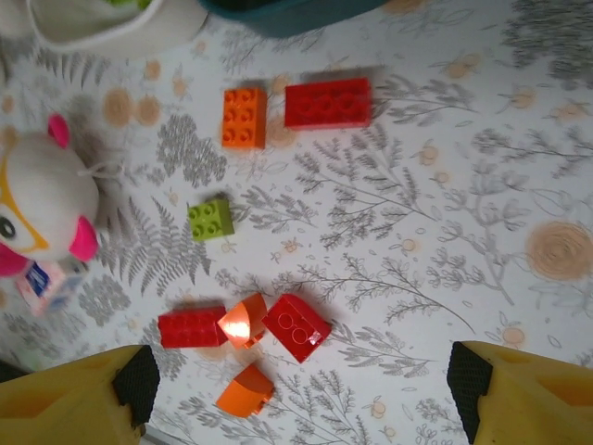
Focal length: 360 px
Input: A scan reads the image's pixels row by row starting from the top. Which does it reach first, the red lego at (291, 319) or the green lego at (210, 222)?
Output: The green lego
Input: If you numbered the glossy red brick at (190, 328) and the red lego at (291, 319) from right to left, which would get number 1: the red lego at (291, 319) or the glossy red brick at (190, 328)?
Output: The red lego
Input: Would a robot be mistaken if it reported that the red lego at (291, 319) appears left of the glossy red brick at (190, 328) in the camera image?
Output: Yes
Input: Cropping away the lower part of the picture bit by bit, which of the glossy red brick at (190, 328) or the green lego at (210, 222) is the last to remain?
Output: The green lego
